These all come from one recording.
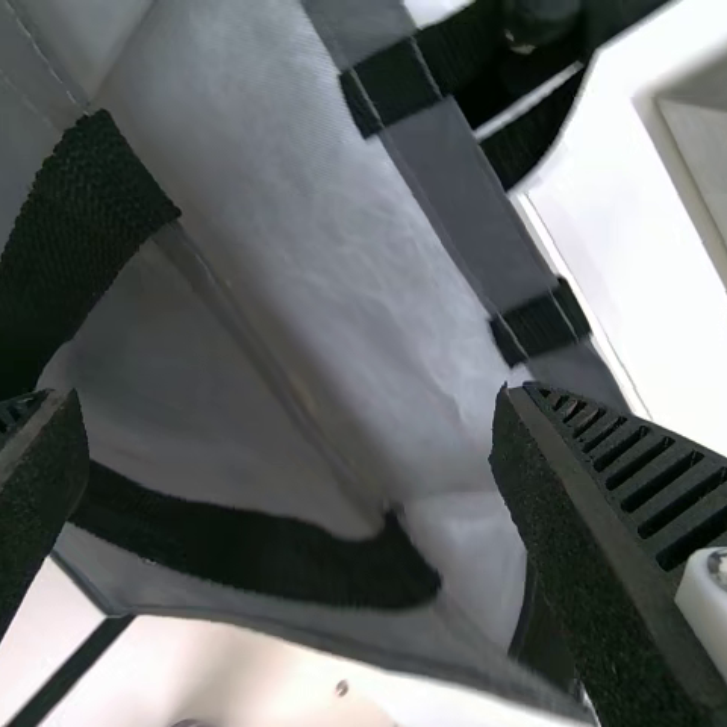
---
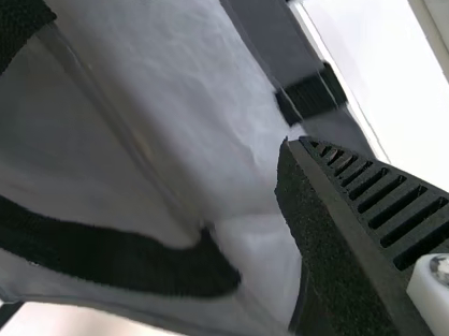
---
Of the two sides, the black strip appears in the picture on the right.
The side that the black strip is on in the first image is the right.
